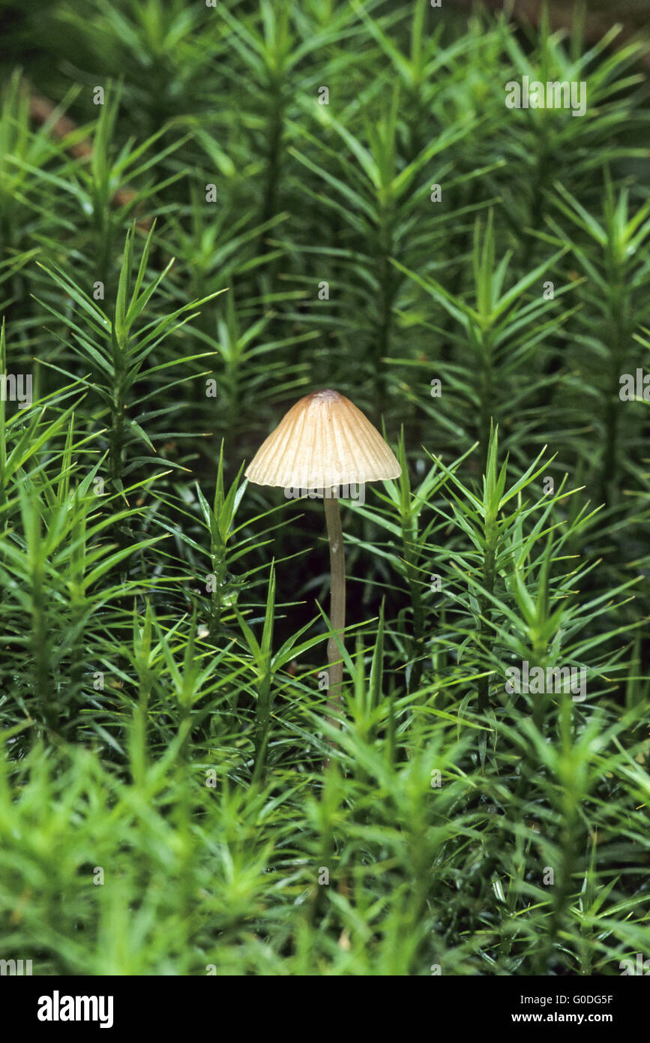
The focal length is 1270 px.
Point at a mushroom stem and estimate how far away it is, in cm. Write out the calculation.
Position in the image: (334, 599)
Edges: (328, 489), (334, 722)
Apparent size = √((334 − 328)² + (722 − 489)²) = 233 px
True size ≈ 2.7 cm
Depth = focal length × true size ÷ apparent size = 1270 × 2.7 ÷ 233 = 14.7 cm
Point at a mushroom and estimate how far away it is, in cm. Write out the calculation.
Position in the image: (325, 473)
Edges: (319, 391), (337, 707)
Apparent size = √((337 − 319)² + (707 − 391)²) = 317 px
True size ≈ 3.6 cm
Depth = focal length × true size ÷ apparent size = 1270 × 3.6 ÷ 317 = 14.4 cm
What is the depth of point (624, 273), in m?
0.169
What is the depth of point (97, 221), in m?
0.167
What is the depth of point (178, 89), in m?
0.194
